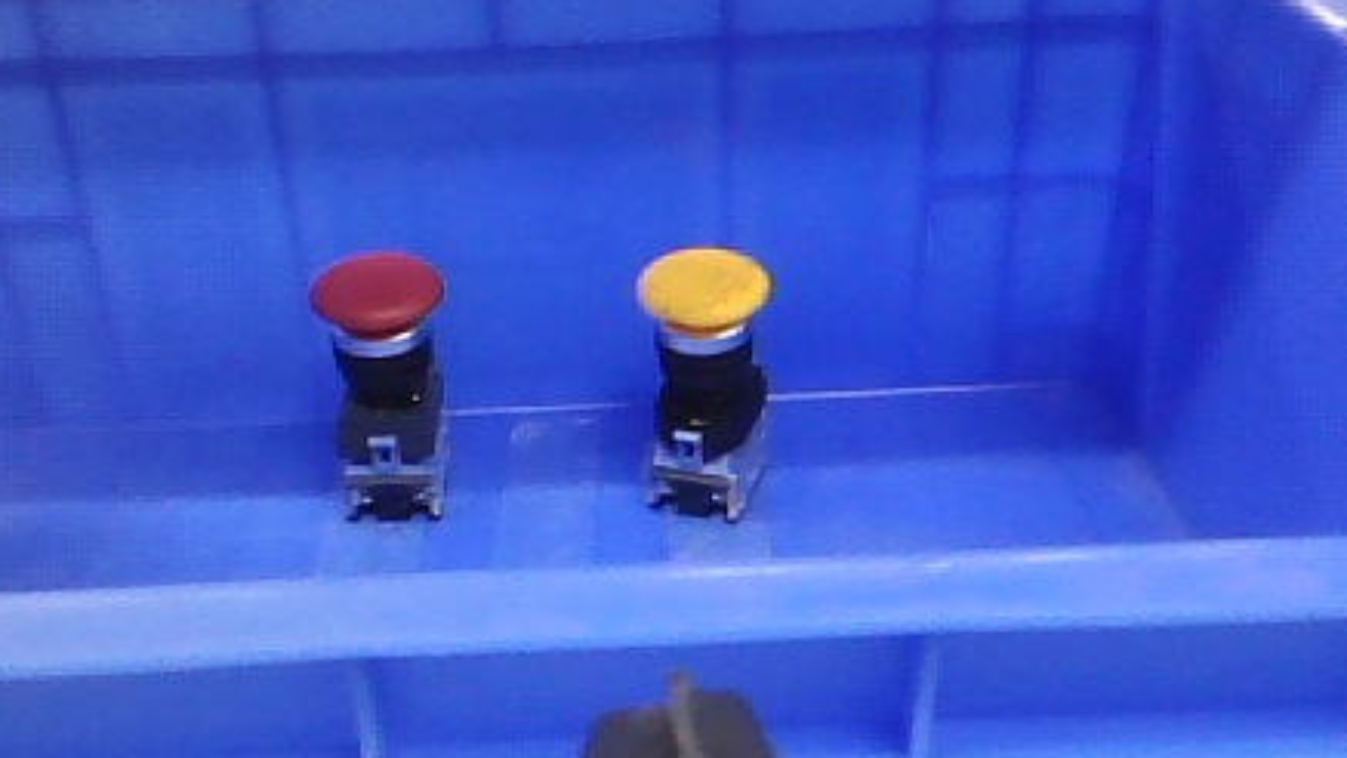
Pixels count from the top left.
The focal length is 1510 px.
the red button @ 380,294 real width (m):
0.038
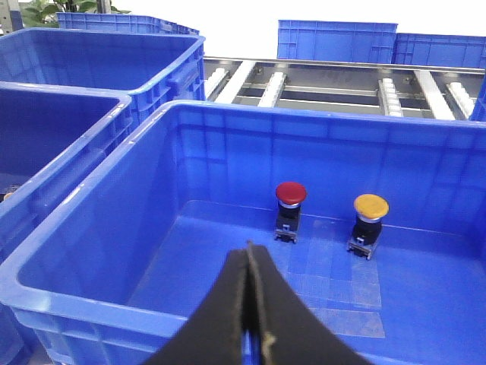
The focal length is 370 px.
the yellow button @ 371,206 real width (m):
0.038
